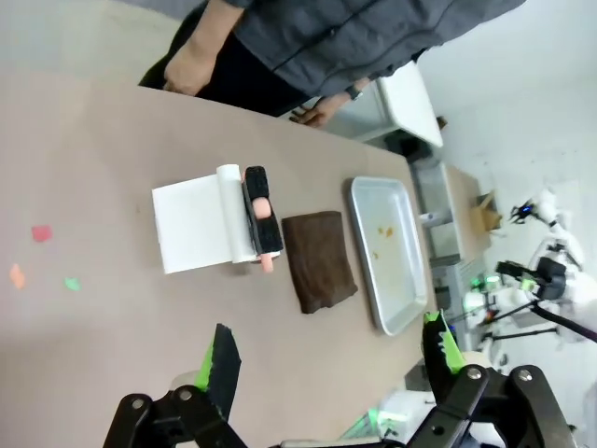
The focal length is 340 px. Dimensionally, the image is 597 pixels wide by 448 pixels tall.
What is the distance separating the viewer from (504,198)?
138.15 inches

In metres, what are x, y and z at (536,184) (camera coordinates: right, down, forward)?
(2.664, -0.653, 3.214)

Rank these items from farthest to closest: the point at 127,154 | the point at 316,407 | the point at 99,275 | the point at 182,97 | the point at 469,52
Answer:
1. the point at 469,52
2. the point at 316,407
3. the point at 182,97
4. the point at 127,154
5. the point at 99,275

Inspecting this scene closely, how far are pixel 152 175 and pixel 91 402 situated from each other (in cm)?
27.3

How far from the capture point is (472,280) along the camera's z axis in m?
2.335

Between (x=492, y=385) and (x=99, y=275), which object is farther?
(x=99, y=275)

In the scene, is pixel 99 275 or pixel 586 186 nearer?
pixel 99 275

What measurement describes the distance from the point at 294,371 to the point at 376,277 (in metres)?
0.336

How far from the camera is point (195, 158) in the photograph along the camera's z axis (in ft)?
1.434

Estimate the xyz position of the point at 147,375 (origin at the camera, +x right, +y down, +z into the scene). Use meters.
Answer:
(-0.177, 0.151, 0.331)

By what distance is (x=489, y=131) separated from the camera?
11.652 feet

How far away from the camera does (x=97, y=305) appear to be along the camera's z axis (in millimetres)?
304

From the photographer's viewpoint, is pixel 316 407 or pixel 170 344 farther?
pixel 316 407

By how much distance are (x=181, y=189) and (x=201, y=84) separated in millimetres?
298

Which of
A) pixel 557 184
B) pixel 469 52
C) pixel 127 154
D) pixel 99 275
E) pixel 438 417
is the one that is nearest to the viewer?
pixel 438 417

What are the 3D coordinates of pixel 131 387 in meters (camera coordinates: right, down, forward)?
(-0.190, 0.161, 0.313)

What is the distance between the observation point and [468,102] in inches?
141.03

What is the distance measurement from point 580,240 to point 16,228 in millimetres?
4229

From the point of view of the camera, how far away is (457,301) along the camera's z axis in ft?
6.752

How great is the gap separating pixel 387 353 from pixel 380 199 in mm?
390

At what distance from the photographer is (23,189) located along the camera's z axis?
0.254 meters

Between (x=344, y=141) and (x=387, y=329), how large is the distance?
446mm

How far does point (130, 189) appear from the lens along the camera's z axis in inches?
14.00
